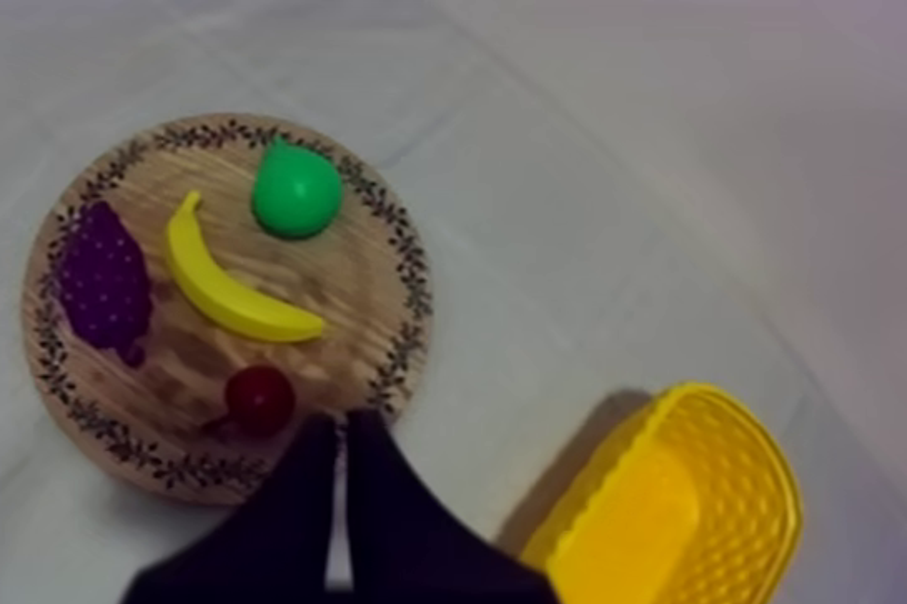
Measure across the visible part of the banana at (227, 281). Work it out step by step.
Physical size: about 12.1 cm
Endpoints: (169, 221), (287, 342)
Size in the image = sqrt((287 - 169)^2 + (342 - 221)^2) = 169 px
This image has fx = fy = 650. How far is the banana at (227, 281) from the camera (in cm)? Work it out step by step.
Depth = focal length * physical size / size in the image = 650 * 12.1 / 169 = 46.5 cm
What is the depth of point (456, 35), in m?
0.586
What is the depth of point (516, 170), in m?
0.549
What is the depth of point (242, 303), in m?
0.429
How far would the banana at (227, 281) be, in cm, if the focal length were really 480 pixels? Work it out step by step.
Depth = focal length * physical size / size in the image = 480 * 12.1 / 169 = 34.4 cm
